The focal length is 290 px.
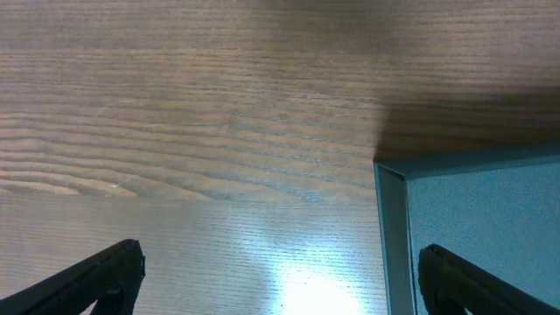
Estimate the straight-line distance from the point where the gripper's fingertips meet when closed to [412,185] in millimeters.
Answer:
116

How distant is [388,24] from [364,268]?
0.221 metres

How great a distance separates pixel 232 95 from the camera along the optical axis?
0.262 meters

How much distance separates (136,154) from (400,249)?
247mm

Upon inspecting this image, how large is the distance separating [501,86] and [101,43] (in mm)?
366

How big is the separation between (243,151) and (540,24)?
274mm

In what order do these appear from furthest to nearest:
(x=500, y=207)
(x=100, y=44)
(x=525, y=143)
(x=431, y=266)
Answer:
(x=100, y=44)
(x=525, y=143)
(x=500, y=207)
(x=431, y=266)

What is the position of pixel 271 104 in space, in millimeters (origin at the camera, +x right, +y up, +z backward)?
(-10, 49, -260)

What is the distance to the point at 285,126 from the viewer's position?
0.855 ft

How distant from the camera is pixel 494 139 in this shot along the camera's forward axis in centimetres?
24.6

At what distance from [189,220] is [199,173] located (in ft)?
0.155

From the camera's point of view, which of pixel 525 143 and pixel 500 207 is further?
pixel 525 143

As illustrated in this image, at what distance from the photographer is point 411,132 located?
25.1cm

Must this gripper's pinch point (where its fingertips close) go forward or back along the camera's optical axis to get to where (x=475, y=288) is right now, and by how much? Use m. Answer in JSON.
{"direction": "back", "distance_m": 0.027}

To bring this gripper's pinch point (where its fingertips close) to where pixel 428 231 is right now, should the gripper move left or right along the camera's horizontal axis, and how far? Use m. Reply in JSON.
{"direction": "right", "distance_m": 0.093}

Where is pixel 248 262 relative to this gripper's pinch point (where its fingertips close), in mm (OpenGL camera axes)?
(-31, -67, -179)

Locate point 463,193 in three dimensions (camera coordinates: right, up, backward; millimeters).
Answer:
(112, -22, -174)

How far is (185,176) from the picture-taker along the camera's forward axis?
27.3 cm

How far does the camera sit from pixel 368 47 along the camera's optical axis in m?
0.248

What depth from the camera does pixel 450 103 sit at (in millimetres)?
247

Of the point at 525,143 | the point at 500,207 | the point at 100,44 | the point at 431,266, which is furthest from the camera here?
the point at 100,44

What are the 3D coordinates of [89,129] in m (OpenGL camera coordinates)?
(-0.189, 0.028, -0.277)

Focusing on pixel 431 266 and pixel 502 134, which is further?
pixel 502 134

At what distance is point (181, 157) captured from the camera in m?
0.272

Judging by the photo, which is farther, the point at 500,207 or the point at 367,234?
the point at 367,234

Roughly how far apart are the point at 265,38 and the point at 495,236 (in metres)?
0.229

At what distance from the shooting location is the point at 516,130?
244 millimetres
